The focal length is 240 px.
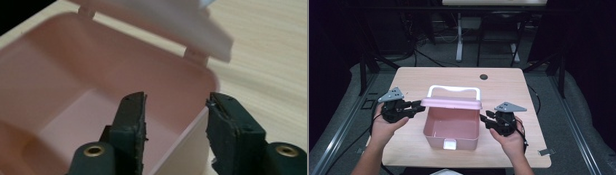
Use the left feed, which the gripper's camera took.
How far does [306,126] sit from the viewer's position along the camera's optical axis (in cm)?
28.6

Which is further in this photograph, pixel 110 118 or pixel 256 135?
pixel 110 118

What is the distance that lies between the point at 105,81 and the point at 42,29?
0.103m

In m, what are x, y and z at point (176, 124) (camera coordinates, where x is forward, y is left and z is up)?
(0.277, -0.027, -0.042)

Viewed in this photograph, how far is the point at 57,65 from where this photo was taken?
314mm

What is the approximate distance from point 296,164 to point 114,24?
1.529 feet

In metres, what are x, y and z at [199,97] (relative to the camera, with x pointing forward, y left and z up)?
(0.213, -0.040, -0.008)

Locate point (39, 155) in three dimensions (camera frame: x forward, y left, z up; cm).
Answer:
(30.6, 14.5, -8.6)

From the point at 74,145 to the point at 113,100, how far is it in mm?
81

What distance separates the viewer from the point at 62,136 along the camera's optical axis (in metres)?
0.322

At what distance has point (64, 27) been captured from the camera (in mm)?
293

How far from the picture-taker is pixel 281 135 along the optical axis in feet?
0.923

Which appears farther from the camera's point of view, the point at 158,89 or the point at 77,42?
the point at 77,42

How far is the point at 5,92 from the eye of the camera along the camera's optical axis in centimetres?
27.2

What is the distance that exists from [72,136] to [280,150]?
29.4cm

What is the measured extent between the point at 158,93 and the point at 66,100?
159 mm

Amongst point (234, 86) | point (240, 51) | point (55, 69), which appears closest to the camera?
point (55, 69)

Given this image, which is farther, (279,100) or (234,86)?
(234,86)

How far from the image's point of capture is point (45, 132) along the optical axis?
0.330 m

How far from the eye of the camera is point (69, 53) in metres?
0.317

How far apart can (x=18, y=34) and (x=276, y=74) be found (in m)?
0.495

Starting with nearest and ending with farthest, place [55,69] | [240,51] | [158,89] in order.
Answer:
[158,89] → [55,69] → [240,51]

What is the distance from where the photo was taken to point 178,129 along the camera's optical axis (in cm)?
28.3
